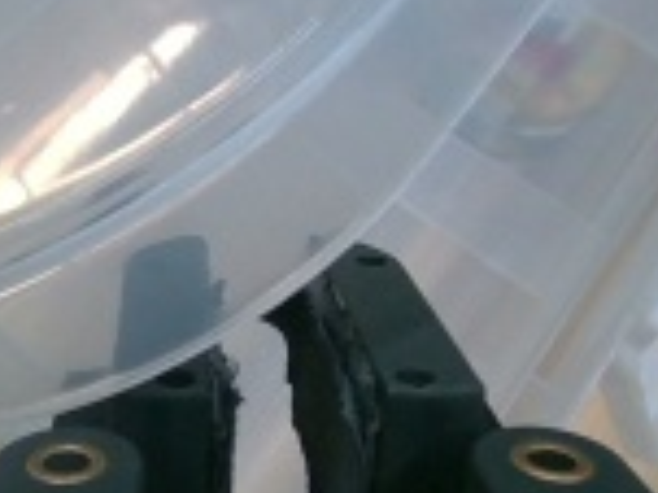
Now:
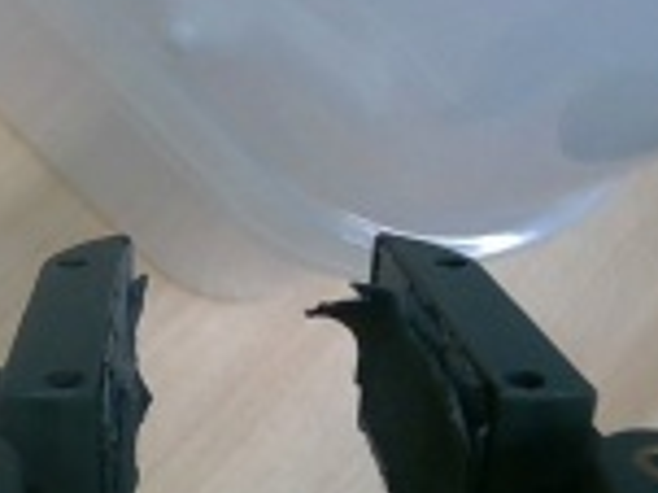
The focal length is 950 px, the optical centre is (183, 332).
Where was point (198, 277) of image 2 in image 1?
out of view
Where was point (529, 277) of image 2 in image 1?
out of view
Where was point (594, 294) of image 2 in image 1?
out of view
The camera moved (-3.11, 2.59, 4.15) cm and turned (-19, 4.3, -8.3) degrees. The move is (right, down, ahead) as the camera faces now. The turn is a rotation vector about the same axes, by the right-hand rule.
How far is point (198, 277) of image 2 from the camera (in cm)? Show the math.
Same point in image 1: out of view, so can't triangulate
Estimated depth ≈ 23.1 cm
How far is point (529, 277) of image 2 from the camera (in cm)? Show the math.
Same point in image 1: out of view, so can't triangulate
Estimated depth ≈ 25.1 cm
